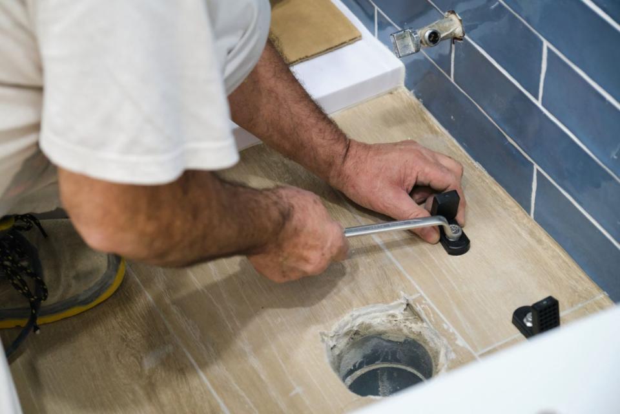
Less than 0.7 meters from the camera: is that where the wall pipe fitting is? no
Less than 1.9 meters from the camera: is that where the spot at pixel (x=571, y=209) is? yes
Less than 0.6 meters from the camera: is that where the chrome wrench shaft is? no
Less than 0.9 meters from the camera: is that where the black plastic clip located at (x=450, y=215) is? no
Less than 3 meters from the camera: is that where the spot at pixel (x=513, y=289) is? yes
